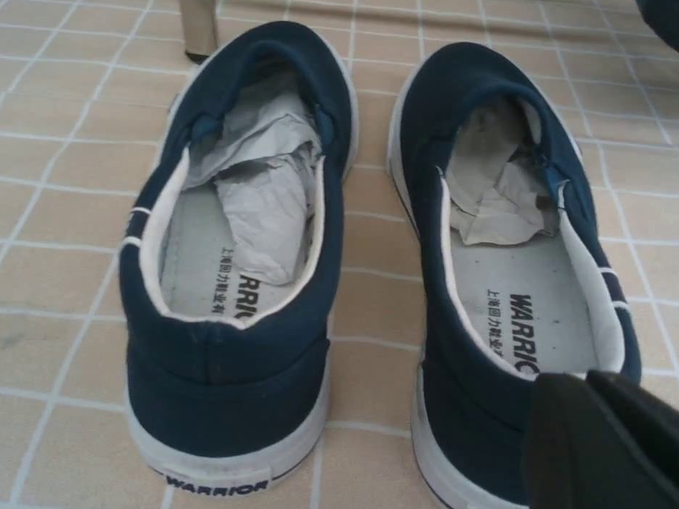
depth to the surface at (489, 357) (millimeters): 177
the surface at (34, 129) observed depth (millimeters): 348
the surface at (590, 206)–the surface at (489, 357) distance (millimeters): 110
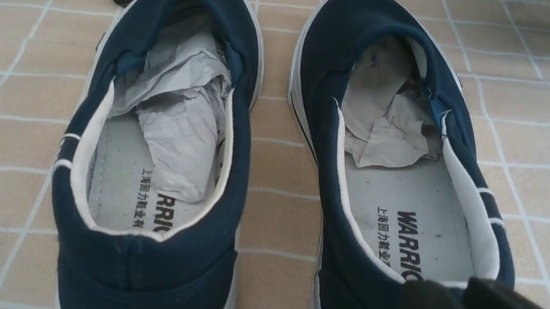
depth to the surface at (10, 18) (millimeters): 384
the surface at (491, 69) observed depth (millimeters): 401
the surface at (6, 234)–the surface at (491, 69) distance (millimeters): 316
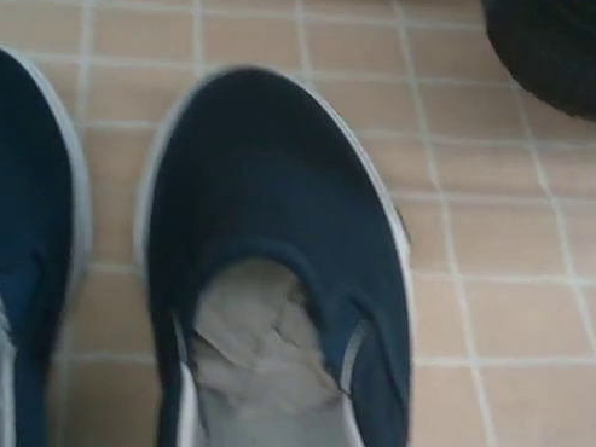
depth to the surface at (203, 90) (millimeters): 399
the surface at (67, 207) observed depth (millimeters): 365
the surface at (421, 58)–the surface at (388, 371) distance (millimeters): 220
